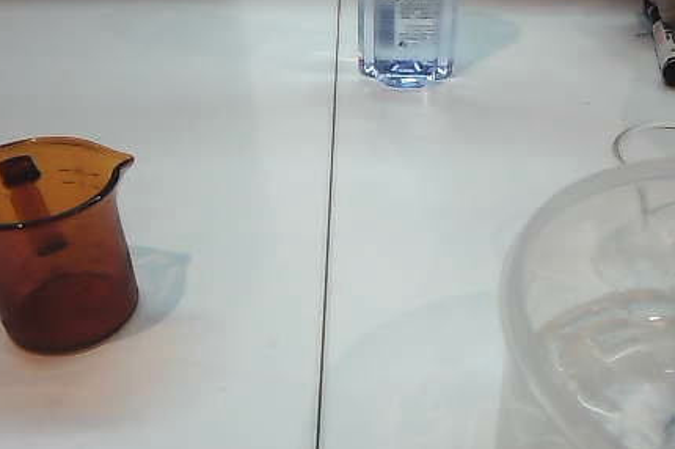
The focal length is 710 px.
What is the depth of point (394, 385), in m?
0.260
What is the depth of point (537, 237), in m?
0.222
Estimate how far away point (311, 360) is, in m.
0.269
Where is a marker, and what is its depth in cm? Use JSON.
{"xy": [671, 57], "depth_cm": 45.8}
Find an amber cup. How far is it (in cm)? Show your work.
Pixel: (29, 206)
Endpoints: (23, 141), (30, 350)
Size in pixels = sqrt((30 - 23)**2 + (350 - 141)**2) = 209 px
Actual size ~ 7.7 cm
Depth = focal length * actual size / size in pixels = 710 * 7.7 / 209 = 26.2 cm
